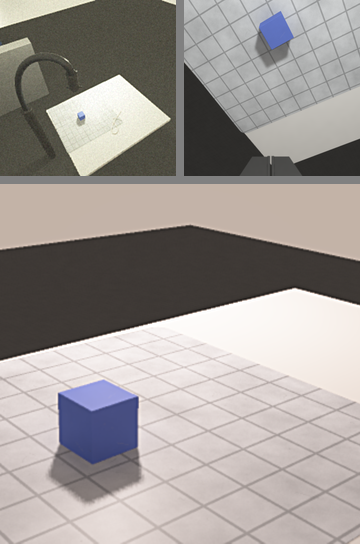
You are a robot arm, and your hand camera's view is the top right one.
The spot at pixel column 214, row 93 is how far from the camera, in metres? 0.423 metres
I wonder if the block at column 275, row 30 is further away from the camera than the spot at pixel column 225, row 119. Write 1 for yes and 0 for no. 0
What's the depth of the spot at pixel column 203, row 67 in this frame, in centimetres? 39.1 centimetres
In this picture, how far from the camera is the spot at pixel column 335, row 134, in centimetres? 48.9 centimetres
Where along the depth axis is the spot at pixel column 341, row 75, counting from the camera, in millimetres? 404 millimetres
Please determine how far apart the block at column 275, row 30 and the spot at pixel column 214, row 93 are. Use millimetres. 212 millimetres
